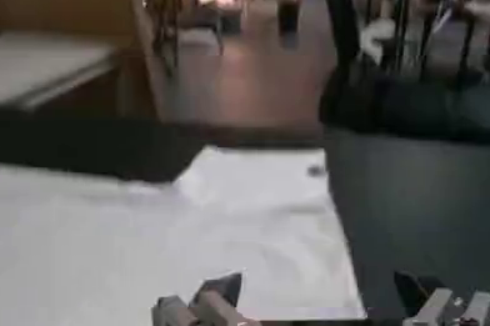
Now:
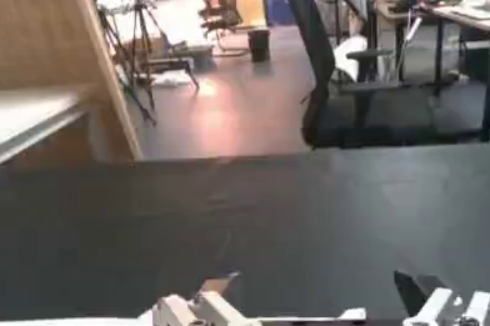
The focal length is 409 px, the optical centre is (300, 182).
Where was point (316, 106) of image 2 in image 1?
[335, 88]
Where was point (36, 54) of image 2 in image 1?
[74, 2]
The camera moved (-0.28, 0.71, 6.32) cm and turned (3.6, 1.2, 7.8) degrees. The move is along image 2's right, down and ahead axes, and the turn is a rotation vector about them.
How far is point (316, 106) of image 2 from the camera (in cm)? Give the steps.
Same point in image 1: (335, 88)
Lens distortion: small
Corrected for the turn = (335, 88) rotated by (-3.6, -1.2, -7.8) degrees = (315, 112)
Parallax in y = 112 - 106 = 6 px, too small to triangulate
Depth ~ 158.8 cm
